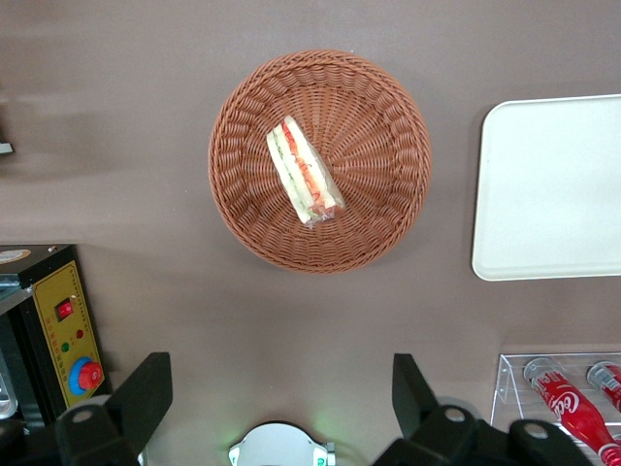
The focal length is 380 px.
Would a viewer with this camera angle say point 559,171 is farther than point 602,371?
No

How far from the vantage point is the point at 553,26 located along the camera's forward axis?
1.568ft

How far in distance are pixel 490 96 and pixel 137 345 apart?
0.686 metres

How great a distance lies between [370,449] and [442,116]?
2.014 ft

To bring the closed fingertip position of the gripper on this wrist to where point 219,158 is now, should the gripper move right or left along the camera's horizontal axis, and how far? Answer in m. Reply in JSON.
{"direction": "left", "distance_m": 0.112}

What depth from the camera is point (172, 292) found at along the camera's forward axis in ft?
2.046

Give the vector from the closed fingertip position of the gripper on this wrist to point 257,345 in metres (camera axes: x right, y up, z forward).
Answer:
(-0.084, -0.133, 0.488)

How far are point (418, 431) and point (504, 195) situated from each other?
53.1 cm

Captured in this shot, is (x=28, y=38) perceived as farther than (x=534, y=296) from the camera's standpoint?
No

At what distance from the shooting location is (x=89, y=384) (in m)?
0.614

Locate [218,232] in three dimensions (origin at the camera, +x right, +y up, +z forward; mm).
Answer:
(-147, 9, 587)

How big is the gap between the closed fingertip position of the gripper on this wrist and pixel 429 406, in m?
0.070

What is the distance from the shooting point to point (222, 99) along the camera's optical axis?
52.2 cm

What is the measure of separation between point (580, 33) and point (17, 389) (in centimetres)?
88.6

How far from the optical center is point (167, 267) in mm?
609

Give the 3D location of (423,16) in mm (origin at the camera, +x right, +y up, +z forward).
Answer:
(142, 284, 480)

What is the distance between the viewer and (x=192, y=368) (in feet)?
2.206

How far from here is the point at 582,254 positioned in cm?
57.5

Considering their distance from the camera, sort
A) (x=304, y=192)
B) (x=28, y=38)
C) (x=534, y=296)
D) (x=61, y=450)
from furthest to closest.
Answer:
(x=534, y=296), (x=28, y=38), (x=304, y=192), (x=61, y=450)

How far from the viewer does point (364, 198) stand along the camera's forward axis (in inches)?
21.46

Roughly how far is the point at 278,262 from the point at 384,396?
337mm

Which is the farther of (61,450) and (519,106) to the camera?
(519,106)

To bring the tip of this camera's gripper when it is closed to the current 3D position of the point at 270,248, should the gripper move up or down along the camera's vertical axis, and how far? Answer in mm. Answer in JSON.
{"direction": "up", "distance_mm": 38}

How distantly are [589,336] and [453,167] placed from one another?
379 mm

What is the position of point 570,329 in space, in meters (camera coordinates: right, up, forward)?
(0.426, -0.152, 0.619)

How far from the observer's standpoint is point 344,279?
605 mm

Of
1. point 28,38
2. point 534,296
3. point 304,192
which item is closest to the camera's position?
point 304,192
